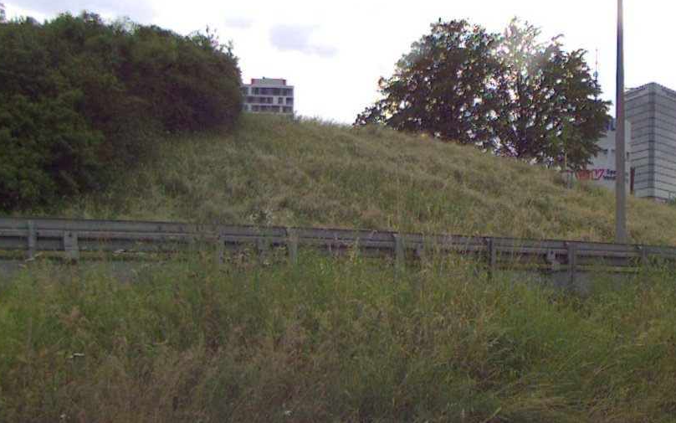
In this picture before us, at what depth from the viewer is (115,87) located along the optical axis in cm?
2552

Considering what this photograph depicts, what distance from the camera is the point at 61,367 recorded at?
5701mm

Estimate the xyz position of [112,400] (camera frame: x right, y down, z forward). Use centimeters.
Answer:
(-142, 114, 512)

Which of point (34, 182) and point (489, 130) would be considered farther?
point (489, 130)

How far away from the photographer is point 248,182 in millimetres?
28252

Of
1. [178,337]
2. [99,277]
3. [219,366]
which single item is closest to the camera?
[219,366]

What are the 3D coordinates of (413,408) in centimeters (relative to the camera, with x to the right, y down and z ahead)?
(59, 147, 634)

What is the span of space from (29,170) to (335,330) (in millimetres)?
17827

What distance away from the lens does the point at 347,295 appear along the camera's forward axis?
794cm

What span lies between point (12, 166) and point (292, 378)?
60.4ft

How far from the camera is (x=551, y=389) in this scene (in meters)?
6.81

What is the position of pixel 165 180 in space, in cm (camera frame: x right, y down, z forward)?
(-563, -96, 2699)

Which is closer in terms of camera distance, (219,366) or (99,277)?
(219,366)

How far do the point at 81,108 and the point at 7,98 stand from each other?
2729 millimetres

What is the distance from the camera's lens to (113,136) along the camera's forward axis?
26.6m

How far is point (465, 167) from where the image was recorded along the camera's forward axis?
127ft

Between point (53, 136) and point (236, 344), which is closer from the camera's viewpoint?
point (236, 344)

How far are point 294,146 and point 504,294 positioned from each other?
25783 millimetres

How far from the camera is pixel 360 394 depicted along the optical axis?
241 inches

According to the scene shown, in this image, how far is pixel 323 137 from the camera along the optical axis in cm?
3755

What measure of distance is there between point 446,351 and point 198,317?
7.10ft

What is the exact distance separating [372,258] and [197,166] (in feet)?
65.4

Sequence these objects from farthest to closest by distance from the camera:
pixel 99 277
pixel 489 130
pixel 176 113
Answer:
pixel 489 130 > pixel 176 113 > pixel 99 277
